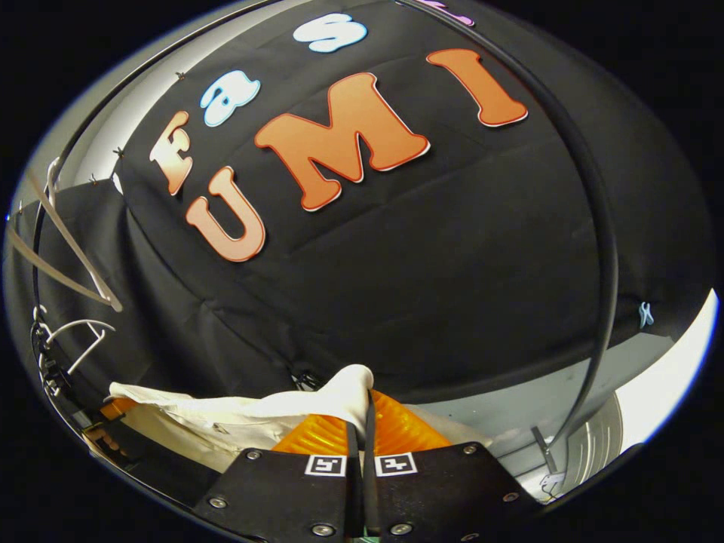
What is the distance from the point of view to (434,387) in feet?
2.999

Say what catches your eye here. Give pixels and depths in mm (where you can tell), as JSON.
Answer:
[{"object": "pale grey floor", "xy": [518, 407], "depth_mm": 706}, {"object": "rack", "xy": [607, 249]}]

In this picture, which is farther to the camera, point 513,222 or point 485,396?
point 485,396

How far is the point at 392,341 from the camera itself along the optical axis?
796 mm

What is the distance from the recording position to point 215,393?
0.836 m

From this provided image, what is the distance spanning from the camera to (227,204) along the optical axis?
25.67 inches

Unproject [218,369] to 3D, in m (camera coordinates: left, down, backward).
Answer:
(0.665, 0.517, -0.887)

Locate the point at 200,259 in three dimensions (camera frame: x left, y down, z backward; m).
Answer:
(0.641, -0.060, -0.802)

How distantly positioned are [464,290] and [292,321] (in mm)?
607

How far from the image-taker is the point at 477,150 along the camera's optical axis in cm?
46.5

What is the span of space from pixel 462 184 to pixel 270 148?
509 mm

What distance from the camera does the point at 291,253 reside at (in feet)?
2.268

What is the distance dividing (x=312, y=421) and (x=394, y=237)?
0.557 metres

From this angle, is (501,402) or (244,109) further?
(501,402)

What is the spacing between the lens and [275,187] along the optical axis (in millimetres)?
597

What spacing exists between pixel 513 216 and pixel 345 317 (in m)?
0.612

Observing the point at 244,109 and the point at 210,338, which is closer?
the point at 244,109

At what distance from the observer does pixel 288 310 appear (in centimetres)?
82.0
